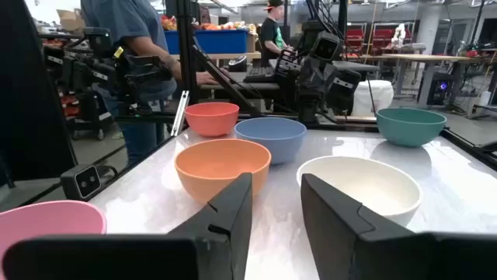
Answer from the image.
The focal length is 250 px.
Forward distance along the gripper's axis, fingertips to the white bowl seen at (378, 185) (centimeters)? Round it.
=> 23 cm
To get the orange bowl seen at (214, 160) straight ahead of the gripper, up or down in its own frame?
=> down
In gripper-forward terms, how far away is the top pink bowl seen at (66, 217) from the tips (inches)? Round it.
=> 6 in
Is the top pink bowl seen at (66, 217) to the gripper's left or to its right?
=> left
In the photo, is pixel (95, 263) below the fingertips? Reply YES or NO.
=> YES
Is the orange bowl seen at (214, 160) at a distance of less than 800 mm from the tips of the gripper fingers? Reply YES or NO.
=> YES
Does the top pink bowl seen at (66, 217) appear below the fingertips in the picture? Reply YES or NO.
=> YES
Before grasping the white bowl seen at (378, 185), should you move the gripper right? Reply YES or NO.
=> YES
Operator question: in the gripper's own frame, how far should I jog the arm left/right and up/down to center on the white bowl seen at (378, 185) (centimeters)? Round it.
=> right by 17 cm; down by 13 cm
